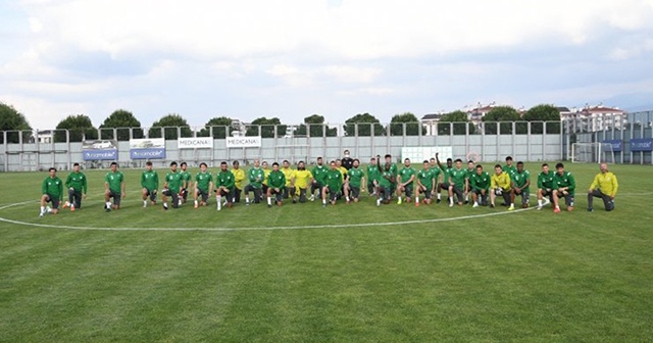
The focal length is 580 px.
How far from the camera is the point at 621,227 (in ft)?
49.3

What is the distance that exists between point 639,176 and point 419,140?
36.0 metres

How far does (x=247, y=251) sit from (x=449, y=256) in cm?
430

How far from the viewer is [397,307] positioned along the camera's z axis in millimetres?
8062

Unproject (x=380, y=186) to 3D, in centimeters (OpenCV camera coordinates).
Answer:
(211, 58, 2273)

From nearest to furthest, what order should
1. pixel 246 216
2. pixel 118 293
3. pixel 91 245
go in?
pixel 118 293 → pixel 91 245 → pixel 246 216

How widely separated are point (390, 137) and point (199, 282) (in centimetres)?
6218

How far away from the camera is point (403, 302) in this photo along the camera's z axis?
8305 millimetres

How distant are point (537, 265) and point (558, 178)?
391 inches

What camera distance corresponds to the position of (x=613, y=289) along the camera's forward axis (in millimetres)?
8812

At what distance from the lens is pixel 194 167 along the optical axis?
64.6 meters

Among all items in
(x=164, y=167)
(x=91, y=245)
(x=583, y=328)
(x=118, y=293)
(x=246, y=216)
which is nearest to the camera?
(x=583, y=328)

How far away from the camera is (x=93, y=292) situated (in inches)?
364

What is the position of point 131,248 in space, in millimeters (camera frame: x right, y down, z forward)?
(-4491, 1771, 13266)

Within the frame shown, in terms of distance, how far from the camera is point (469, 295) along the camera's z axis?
8641mm

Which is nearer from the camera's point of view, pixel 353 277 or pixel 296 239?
pixel 353 277

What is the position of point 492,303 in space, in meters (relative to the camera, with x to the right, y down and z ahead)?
(2.35, 1.87, 8.19)

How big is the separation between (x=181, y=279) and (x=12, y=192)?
27921 millimetres

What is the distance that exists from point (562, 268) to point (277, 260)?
5334 millimetres

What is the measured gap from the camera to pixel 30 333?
23.9ft

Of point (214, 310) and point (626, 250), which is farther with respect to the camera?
point (626, 250)

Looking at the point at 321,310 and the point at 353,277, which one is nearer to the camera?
the point at 321,310

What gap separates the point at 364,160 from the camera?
6944cm
